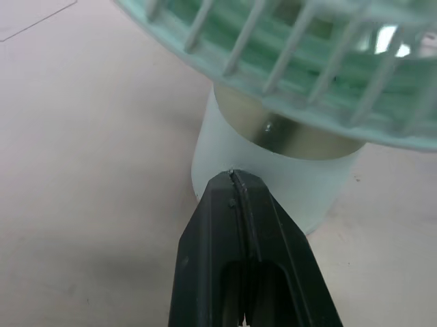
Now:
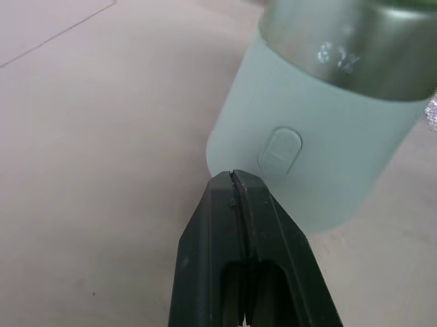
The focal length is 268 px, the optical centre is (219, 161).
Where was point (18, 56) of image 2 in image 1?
out of view
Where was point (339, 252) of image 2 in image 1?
[367, 242]
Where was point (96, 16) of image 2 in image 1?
out of view
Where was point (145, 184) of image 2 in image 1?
[141, 173]
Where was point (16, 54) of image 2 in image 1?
out of view
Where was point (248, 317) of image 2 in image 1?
on the gripper
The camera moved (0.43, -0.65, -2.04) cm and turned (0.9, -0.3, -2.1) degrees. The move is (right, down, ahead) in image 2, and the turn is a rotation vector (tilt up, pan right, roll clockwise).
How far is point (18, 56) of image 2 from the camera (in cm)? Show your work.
Match in image 1: out of view, so can't triangulate
Depth by eye ~ 22.0 cm
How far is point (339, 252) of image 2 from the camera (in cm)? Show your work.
Match in image 1: (367, 242)
Lens distortion: small
With the camera's turn undone = (367, 242) rotated by (-0.9, 0.3, 2.1) degrees = (366, 252)
Disparity in x = 366 - 339 = 27 px
Pixels from centre = 366 - 219 = 147 px
Depth = (focal length * move right - pixels from centre * move ahead) / disparity = (268 * 0.43 - 147 * (-2.04)) / 27 = (115.24 - (-299.88)) / 27 = 415.12 / 27 = 15.4 cm
